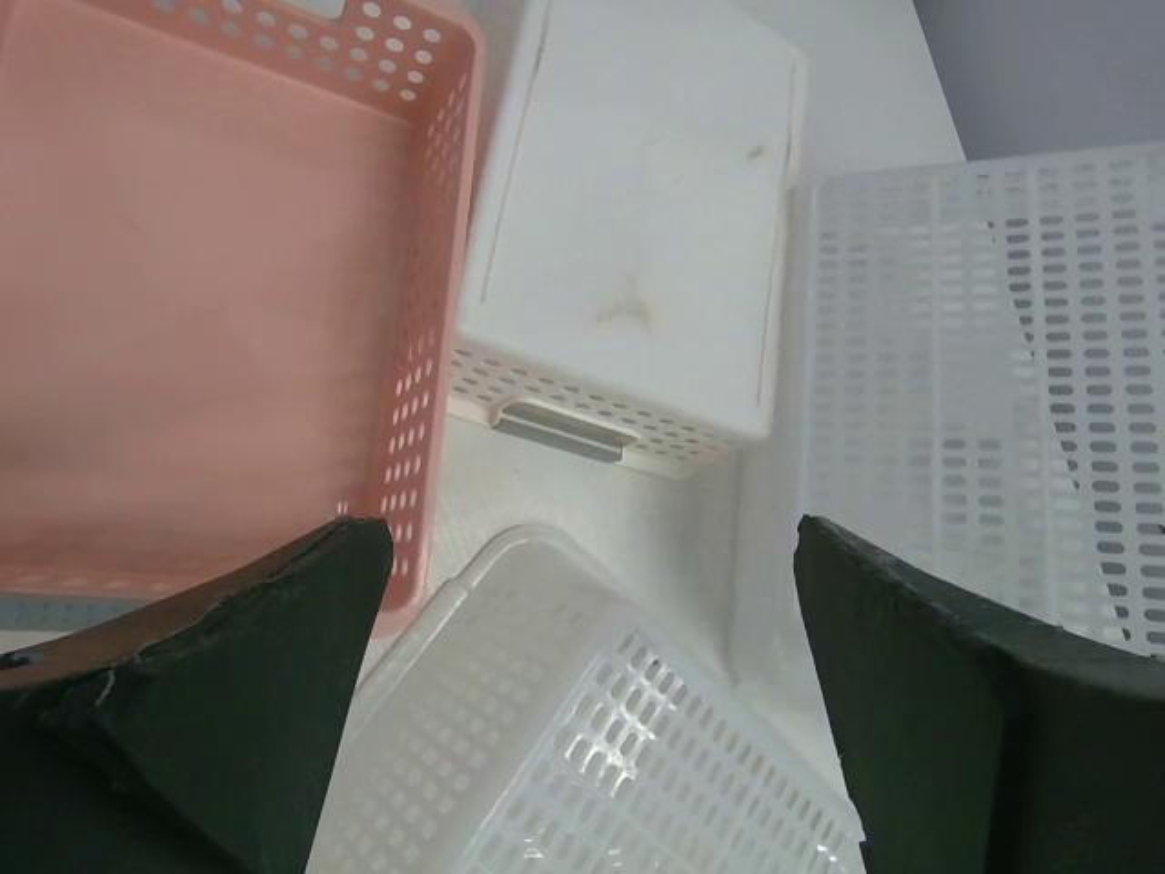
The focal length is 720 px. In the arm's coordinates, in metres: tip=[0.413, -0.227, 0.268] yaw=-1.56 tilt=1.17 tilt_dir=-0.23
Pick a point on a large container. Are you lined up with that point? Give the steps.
Large container: pixel (237, 173)
Going straight down, the gripper lands at: (353, 575)
Offset right in the image ~ -0.075 m
Offset up in the image ~ 0.198 m
Image right, in the arm's axes = (cos(yaw), sin(yaw)) = (cos(-1.56), sin(-1.56)) = (0.011, -1.000)
Image up, in the arm's axes = (-sin(yaw), cos(yaw)) = (1.000, 0.011)
Move = offset right * image right + offset up * image up = -0.075 * (0.011, -1.000) + 0.198 * (1.000, 0.011) = (0.197, 0.077) m
Goal = tip + move = (0.413, -0.227) + (0.197, 0.077) = (0.610, -0.150) m
Distance to move = sqrt(0.197**2 + 0.077**2) = 0.212 m
Lined up (within 0.02 m)? 0.212 >= 0.02, so no
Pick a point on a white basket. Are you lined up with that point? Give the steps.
White basket: pixel (625, 263)
Going straight down, the gripper lands at: (353, 575)
Offset right in the image ~ 0.106 m
Offset up in the image ~ 0.156 m
Image right, in the arm's axes = (cos(yaw), sin(yaw)) = (cos(-1.56), sin(-1.56)) = (0.011, -1.000)
Image up, in the arm's axes = (-sin(yaw), cos(yaw)) = (1.000, 0.011)
Move = offset right * image right + offset up * image up = 0.106 * (0.011, -1.000) + 0.156 * (1.000, 0.011) = (0.157, -0.104) m
Goal = tip + move = (0.413, -0.227) + (0.157, -0.104) = (0.570, -0.331) m
Distance to move = sqrt(0.157**2 + (-0.104)**2) = 0.188 m
Lined up (within 0.02 m)? 0.188 >= 0.02, so no
